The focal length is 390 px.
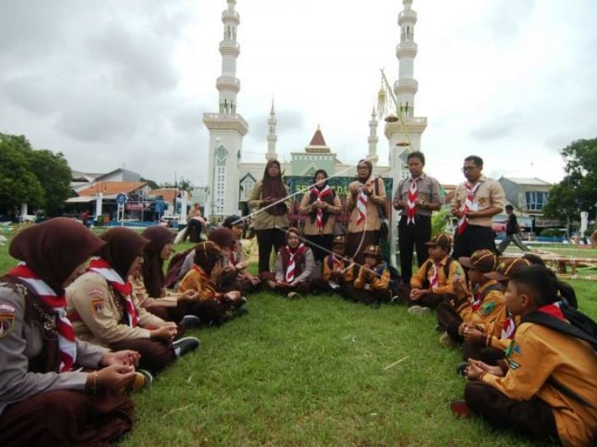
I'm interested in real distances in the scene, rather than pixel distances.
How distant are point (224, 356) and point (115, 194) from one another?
41324 millimetres

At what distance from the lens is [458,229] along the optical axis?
16.2ft

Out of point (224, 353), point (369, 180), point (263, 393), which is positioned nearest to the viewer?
point (263, 393)

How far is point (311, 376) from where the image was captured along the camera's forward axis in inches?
111

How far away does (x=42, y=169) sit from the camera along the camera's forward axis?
35699 millimetres

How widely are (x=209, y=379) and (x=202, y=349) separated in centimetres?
63

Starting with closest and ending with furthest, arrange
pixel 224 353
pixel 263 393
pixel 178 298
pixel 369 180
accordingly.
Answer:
pixel 263 393
pixel 224 353
pixel 178 298
pixel 369 180

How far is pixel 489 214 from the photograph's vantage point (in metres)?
4.55

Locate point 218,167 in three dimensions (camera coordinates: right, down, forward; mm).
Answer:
(-5594, -3961, 27981)

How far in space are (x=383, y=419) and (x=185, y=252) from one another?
452 cm

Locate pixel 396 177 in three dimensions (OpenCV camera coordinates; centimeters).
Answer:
(638, -300, 2540)

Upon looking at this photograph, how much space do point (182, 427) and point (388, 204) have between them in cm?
619

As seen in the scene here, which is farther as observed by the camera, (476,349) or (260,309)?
(260,309)

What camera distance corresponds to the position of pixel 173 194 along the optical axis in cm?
4234

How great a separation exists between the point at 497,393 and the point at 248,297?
12.5 ft

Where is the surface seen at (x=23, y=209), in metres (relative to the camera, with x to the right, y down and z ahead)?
(-22.23, -1.16, 32.81)

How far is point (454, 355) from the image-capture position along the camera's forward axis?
3.28 metres

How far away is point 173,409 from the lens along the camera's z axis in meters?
2.41

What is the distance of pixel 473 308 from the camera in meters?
3.55

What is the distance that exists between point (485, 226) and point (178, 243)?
33.6 ft

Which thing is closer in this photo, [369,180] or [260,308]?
[260,308]

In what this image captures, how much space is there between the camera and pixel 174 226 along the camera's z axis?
27745mm

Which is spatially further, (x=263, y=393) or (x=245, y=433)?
(x=263, y=393)
